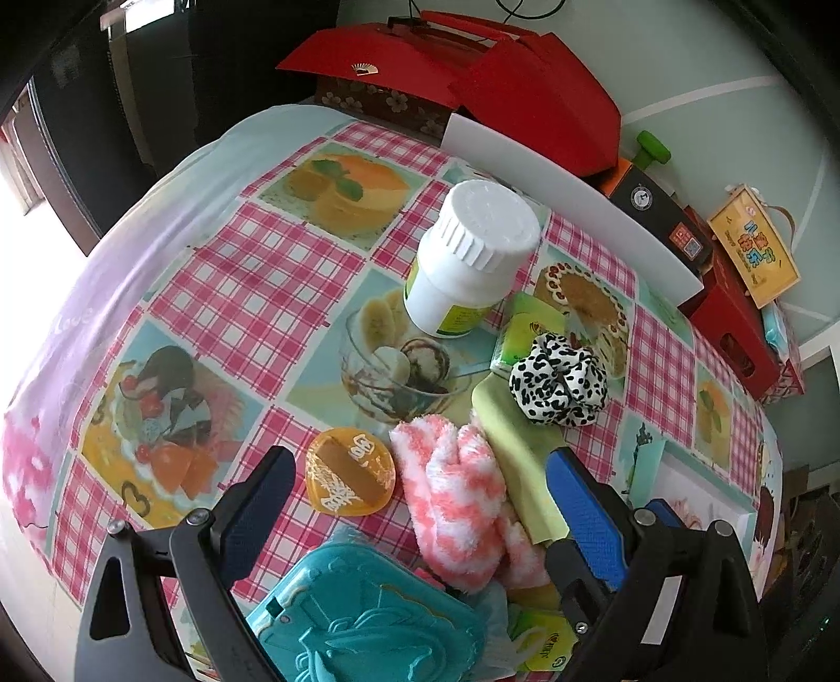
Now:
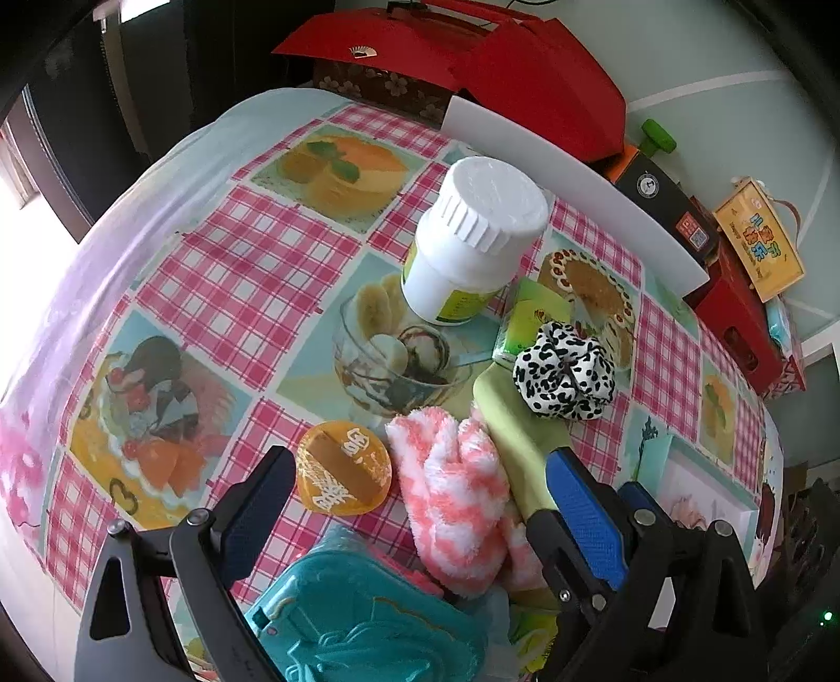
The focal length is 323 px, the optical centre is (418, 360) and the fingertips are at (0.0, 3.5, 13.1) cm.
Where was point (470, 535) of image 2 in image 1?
[469, 531]
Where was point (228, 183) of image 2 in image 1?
[236, 200]
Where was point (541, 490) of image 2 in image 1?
[537, 492]
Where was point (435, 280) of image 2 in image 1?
[435, 296]
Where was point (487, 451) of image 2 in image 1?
[484, 454]
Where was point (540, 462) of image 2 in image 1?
[537, 466]
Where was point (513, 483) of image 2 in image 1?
[509, 485]
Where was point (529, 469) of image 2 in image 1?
[525, 472]
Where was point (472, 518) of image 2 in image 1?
[470, 515]
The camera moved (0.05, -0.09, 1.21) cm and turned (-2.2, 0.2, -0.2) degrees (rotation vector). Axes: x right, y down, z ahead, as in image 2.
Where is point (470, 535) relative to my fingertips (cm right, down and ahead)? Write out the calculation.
Match in image 1: (469, 531)
Lens distortion: large, but it has little effect on this depth
With the camera's turn undone = (469, 531) rotated by (2.2, -0.2, 0.2) degrees = (466, 516)
Parallax in y = 516 - 535 = -19 px
Pixels from centre = 516 - 360 = 156 px
Depth = (focal length * move down - pixels from centre * move ahead) / parallax = (323 * (-0.09) - 156 * 1.21) / (-19) = (-29.07 - 188.76) / (-19) = -217.83 / (-19) = 11.5 cm
Right of the camera: about 2.1 cm
Down from the camera: about 7.0 cm
From the fingertips = (right, down, depth) - fingertips = (2.1, 7.0, 11.5) - (0.0, 3.5, 13.1) = (2.1, 3.5, -1.6) cm
Between the fingers? no
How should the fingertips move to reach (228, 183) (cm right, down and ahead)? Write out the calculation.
Match in image 1: (236, 200)
Lens distortion: too large to triangulate
Estimated depth: about 20.0 cm
Right of the camera: about -15.5 cm
Down from the camera: about -14.5 cm
From the fingertips = (right, down, depth) - fingertips = (-15.5, -14.5, 20.0) - (0.0, 3.5, 13.1) = (-15.5, -18.0, 6.9) cm
Between the fingers? no
